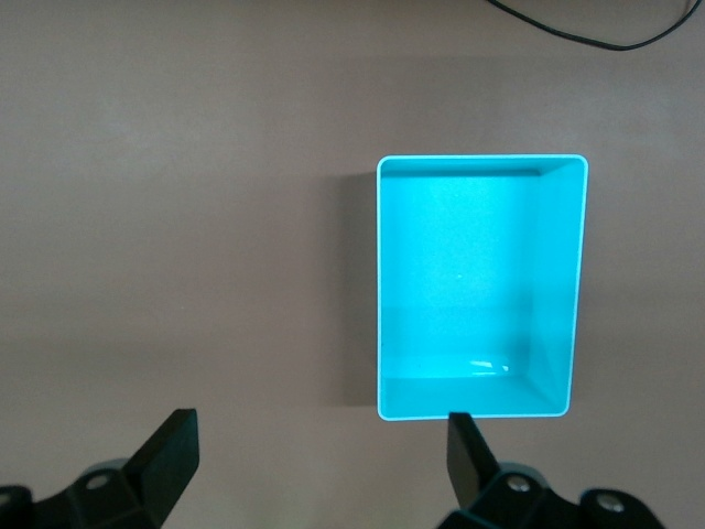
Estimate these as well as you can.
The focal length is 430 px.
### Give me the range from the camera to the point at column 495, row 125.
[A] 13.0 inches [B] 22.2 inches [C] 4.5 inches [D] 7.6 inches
B

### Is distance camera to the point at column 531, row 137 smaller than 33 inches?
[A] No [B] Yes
B

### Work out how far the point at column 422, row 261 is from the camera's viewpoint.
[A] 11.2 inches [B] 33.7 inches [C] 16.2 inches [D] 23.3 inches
D

